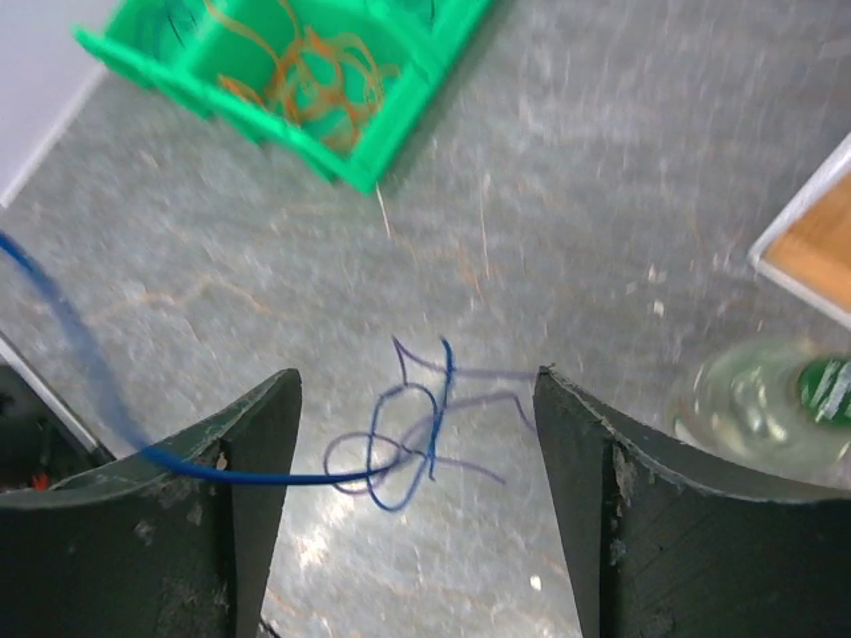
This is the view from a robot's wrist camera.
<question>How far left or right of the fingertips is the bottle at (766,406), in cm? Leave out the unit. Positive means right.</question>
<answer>14.3</answer>
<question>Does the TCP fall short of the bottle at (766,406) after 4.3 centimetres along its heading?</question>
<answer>no</answer>
